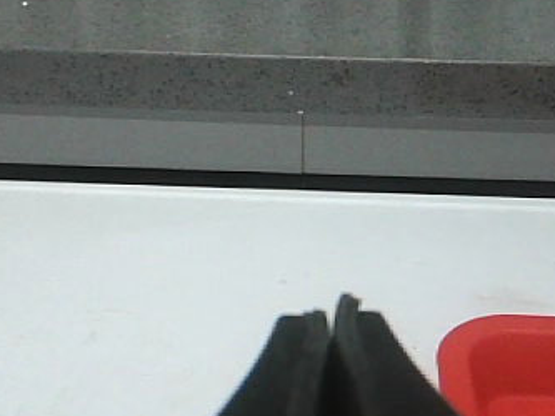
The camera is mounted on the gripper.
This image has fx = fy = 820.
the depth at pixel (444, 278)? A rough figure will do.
0.47 meters
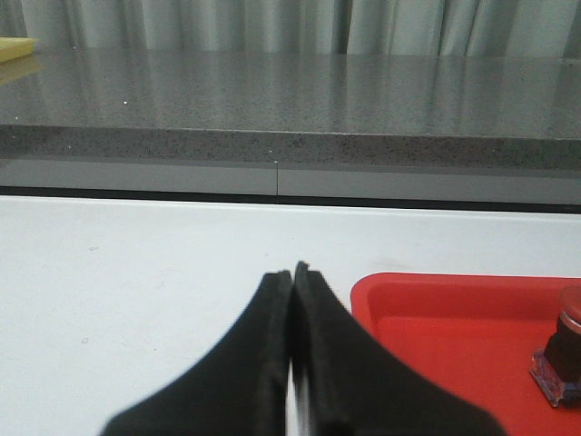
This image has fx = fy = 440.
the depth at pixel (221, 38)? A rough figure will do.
1.12 meters
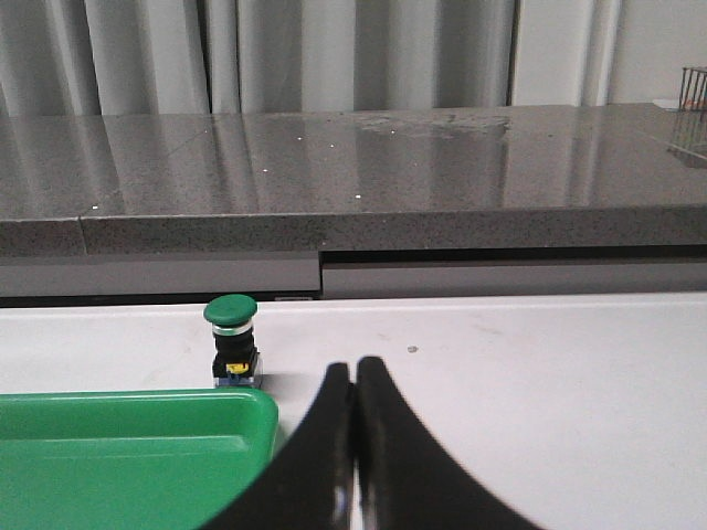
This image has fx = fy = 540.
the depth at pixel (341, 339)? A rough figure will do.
0.49 meters
